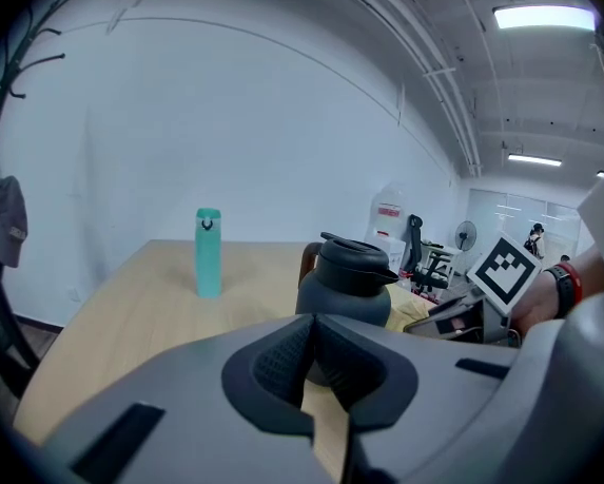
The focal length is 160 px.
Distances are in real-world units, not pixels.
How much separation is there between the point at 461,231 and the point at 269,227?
558.3cm

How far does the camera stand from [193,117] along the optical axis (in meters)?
0.651

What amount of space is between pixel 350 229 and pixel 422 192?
165.5cm

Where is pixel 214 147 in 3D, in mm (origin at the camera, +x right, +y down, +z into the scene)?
(-494, -519, 757)

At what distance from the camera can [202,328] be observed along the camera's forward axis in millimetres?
290

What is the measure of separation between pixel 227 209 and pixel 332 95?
1.182m

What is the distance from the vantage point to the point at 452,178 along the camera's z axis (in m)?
2.770

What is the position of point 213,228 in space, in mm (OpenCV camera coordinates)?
(-210, -31, 358)

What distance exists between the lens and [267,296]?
0.445 metres

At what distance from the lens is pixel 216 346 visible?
66mm

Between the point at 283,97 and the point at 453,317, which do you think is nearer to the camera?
the point at 453,317

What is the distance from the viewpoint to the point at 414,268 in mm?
2031

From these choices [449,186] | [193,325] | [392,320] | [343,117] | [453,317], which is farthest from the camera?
[449,186]

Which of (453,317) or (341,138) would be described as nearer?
(453,317)

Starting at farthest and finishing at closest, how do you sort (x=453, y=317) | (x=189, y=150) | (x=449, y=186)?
(x=449, y=186) → (x=189, y=150) → (x=453, y=317)

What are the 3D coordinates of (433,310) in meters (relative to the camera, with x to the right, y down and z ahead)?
(0.218, 0.118, 0.208)

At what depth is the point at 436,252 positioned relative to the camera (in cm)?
202.7

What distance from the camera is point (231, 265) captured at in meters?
0.617

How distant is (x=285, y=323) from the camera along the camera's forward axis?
9.7 centimetres

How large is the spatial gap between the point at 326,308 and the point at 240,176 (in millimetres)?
908

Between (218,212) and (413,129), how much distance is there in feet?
8.404

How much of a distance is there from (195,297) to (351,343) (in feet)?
1.476

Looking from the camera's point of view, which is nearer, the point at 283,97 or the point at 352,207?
the point at 283,97
